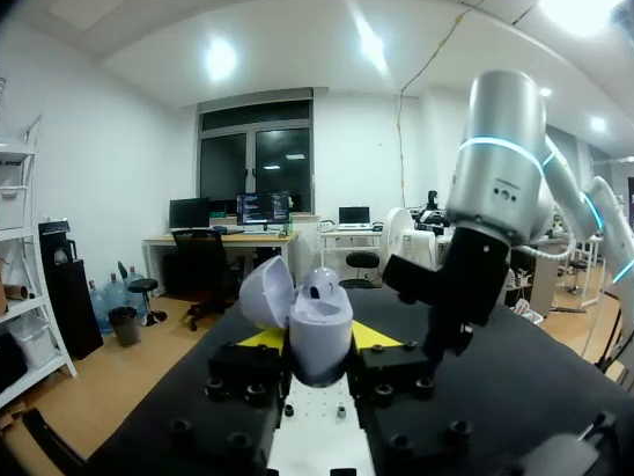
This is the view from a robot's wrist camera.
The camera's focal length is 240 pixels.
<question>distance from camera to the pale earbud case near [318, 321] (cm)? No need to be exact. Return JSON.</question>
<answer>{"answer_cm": 9}</answer>
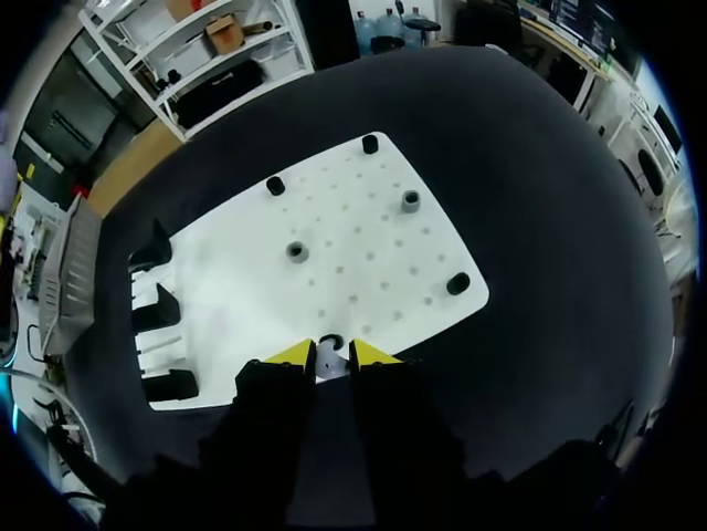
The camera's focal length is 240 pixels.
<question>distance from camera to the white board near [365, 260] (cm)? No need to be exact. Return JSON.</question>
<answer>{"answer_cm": 14}</answer>
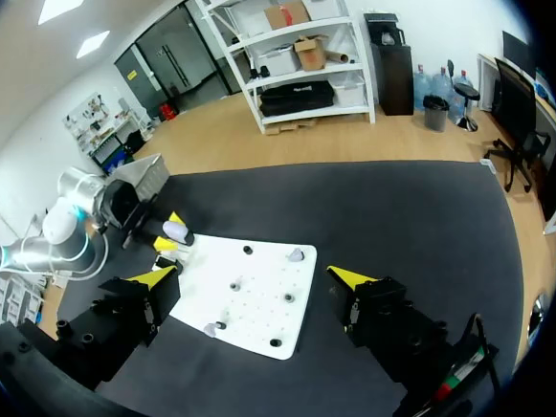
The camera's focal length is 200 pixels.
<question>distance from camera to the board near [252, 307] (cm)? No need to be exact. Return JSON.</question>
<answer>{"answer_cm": 25}</answer>
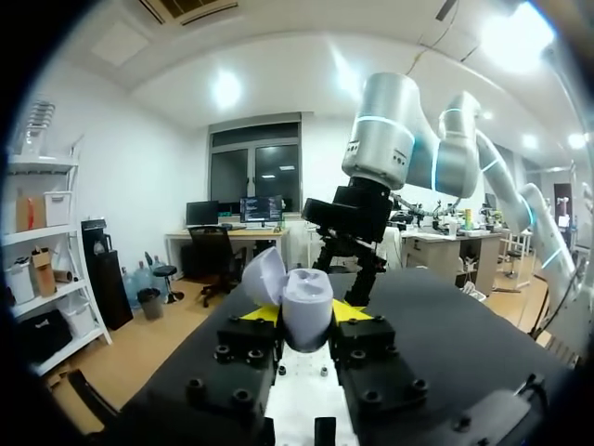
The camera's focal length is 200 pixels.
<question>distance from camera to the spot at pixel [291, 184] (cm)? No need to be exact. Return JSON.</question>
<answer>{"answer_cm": 294}</answer>
